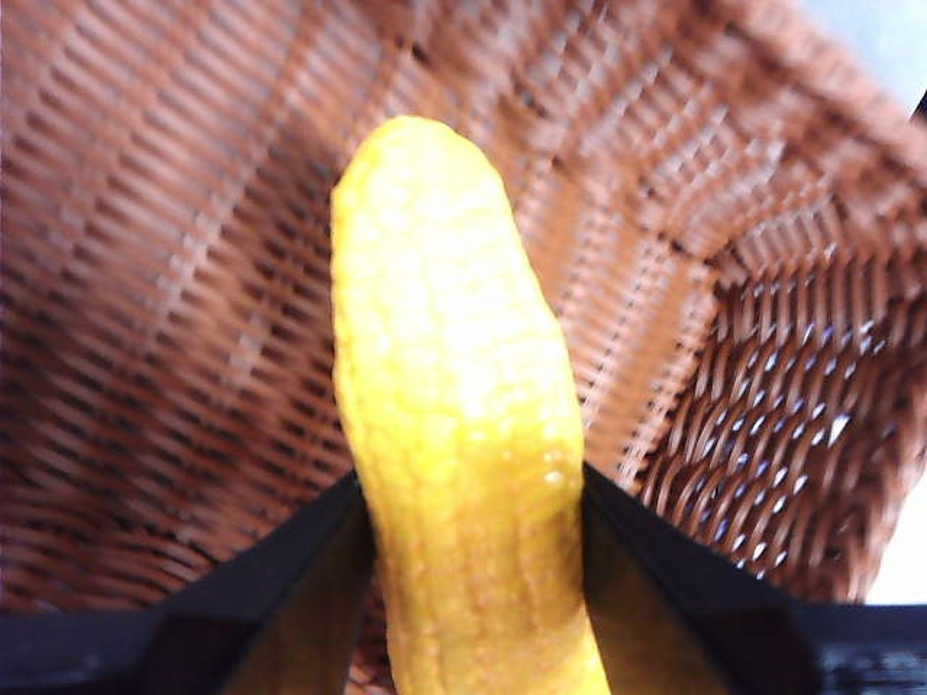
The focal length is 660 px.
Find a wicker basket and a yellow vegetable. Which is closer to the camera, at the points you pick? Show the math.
Wicker basket: at (719, 187), depth ≈ 19.6 cm
Yellow vegetable: at (455, 390), depth ≈ 10.0 cm
Comparison: 10.0 < 19.6
Answer: yellow vegetable
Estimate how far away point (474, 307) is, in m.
0.10
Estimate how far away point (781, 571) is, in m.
0.19
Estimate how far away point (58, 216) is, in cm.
16.1
